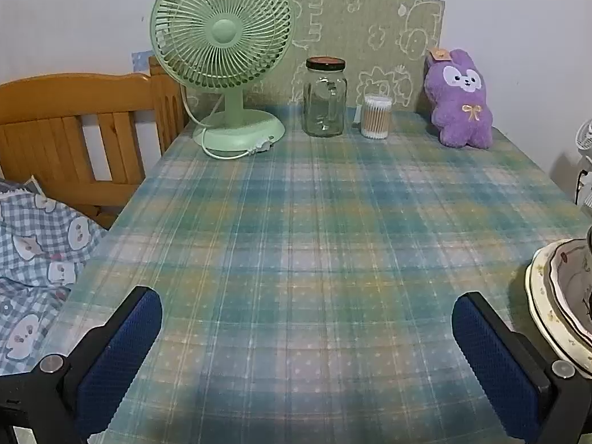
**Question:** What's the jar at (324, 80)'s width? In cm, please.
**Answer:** Looks like 7.7 cm.

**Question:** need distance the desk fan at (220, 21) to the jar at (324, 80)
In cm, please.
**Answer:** The distance is about 22.3 cm.

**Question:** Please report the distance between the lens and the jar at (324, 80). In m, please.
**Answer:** 0.592 m from the camera.

